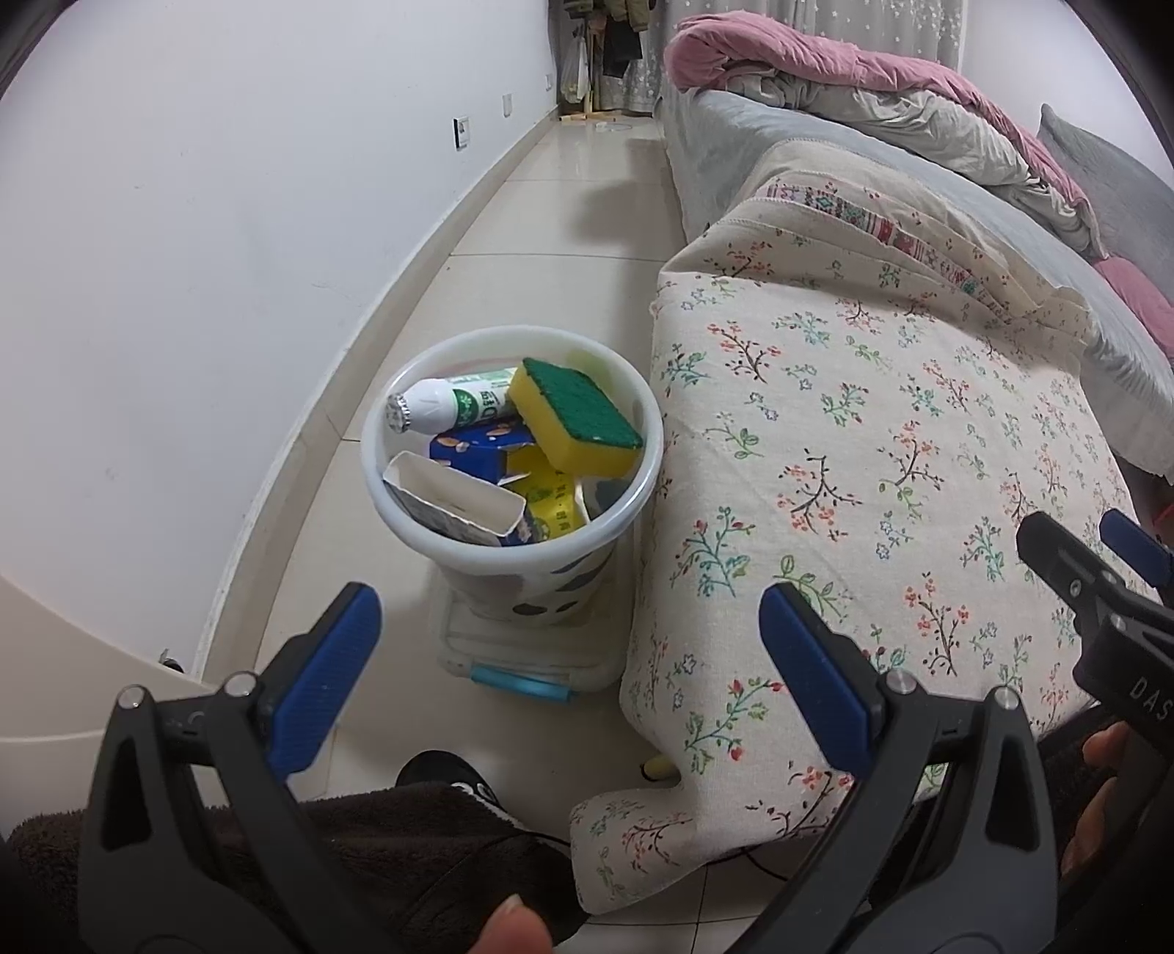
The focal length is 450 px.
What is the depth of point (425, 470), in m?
0.252
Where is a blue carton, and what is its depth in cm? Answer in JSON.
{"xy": [478, 452], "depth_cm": 27.8}
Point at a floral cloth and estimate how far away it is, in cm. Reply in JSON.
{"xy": [866, 372], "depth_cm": 28.0}
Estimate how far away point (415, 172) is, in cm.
76.9
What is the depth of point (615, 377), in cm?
30.4
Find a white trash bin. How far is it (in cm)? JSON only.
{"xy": [548, 591], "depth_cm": 29.5}
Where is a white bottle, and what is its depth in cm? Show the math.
Location: (434, 405)
Edge pixels: (448, 378), (455, 426)
Size in pixels = √((455 - 448)² + (426 - 378)²) = 49 px
Real size ≈ 3.2 cm
Distance from the camera = focal length × real size / size in pixels = 450 × 3.2 / 49 = 29.4 cm
